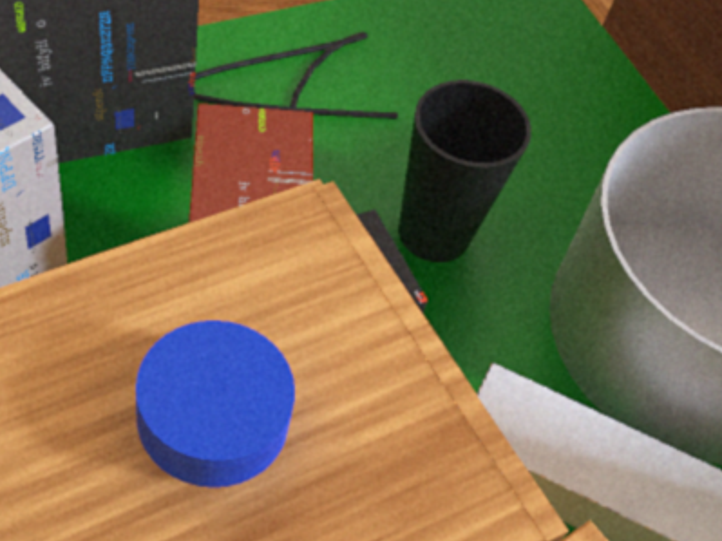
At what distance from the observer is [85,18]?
67.8 centimetres

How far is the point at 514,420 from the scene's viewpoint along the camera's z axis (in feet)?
2.196

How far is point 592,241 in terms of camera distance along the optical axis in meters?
0.687

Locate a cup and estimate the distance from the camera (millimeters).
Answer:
[453, 185], 698 millimeters

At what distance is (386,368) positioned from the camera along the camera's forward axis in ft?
1.301

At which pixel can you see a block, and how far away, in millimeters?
(617,474), 660 millimeters
